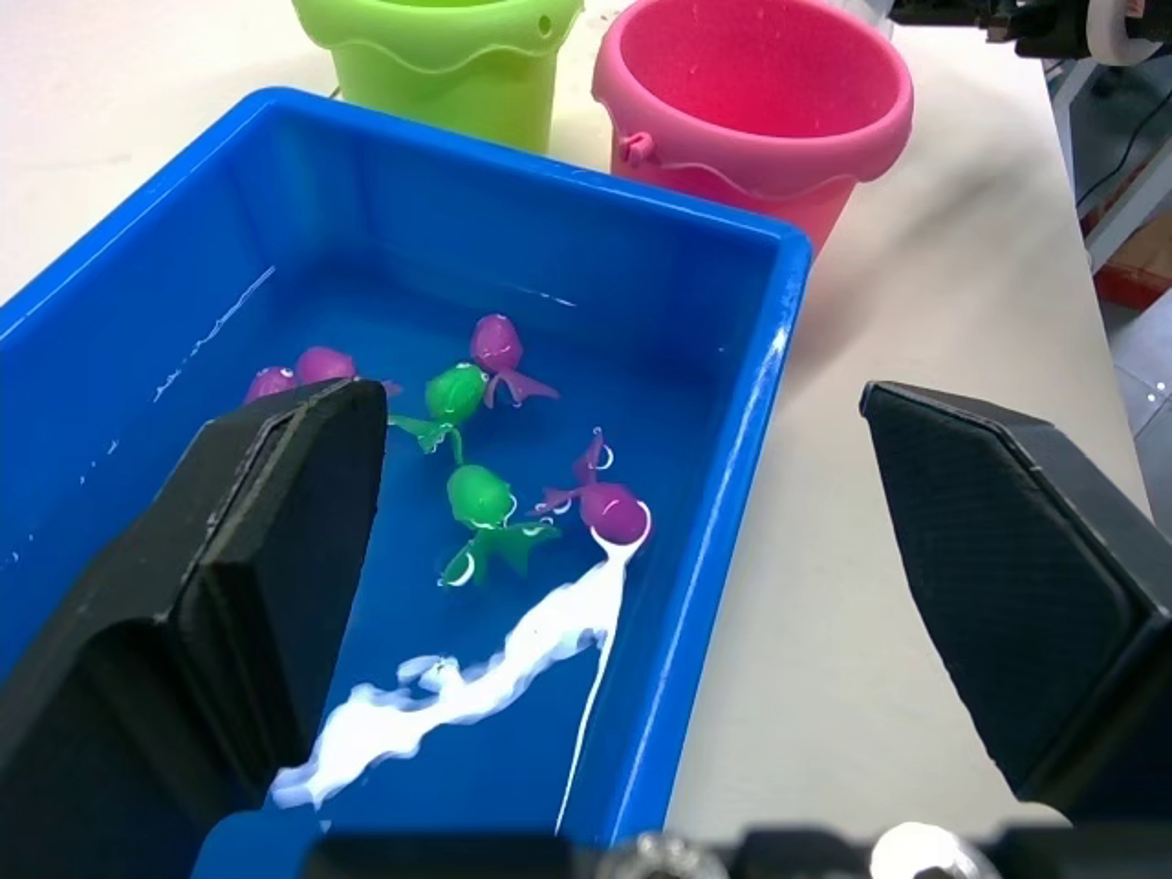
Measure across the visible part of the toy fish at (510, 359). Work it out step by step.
Physical size ≈ 3.3 cm
Edge pixels: (497, 313), (522, 401)
Size in the image = √((522 − 497)² + (401 − 313)²) = 91 px
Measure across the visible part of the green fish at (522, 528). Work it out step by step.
Physical size ≈ 2.8 cm
Edge pixels: (467, 525), (558, 531)
Size in the image = √((558 − 467)² + (531 − 525)²) = 91 px
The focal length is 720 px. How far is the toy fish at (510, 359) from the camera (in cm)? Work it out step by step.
Depth = focal length × physical size ÷ size in the image = 720 × 3.3 ÷ 91 = 26.1 cm
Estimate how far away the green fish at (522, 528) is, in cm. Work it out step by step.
Depth = focal length × physical size ÷ size in the image = 720 × 2.8 ÷ 91 = 22.2 cm
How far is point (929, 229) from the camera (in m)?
0.35
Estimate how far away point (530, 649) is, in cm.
20.4
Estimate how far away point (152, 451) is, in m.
0.23
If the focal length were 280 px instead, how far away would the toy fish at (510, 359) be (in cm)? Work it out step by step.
Depth = focal length × physical size ÷ size in the image = 280 × 3.3 ÷ 91 = 10.2 cm
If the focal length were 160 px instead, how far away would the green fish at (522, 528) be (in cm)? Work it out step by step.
Depth = focal length × physical size ÷ size in the image = 160 × 2.8 ÷ 91 = 4.9 cm
